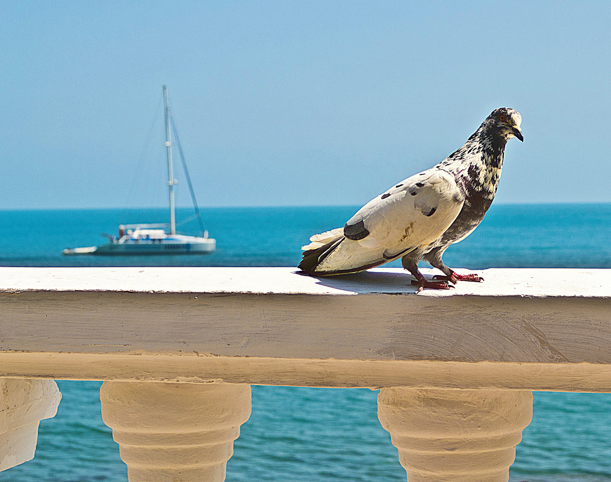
Input: The pigeon width?
1: 14.3 cm
2: 49.2 cm
3: 32.6 cm
4: 21.6 cm
Output: 1
Input: What is the longest measurement of the pigeon?
1: 18.7 cm
2: 7.6 cm
3: 29.5 cm
4: 11.9 cm
Output: 3
